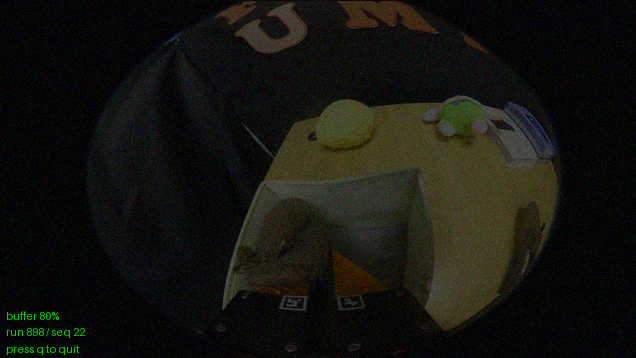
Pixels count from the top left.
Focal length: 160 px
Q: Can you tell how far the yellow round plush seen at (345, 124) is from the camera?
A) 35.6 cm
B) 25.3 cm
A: A)
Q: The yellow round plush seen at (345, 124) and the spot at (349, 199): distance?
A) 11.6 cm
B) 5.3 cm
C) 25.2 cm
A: C)
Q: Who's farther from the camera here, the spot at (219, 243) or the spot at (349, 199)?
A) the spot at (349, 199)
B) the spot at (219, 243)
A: B)
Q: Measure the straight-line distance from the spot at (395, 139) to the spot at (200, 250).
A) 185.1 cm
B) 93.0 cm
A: B)
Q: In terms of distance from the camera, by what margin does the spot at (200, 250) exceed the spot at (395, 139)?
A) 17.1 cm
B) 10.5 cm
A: A)
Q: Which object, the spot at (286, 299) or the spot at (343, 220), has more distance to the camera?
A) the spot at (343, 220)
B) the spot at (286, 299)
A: A)
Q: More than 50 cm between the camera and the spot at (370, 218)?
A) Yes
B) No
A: B)
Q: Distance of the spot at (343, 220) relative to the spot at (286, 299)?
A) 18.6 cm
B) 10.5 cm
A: A)
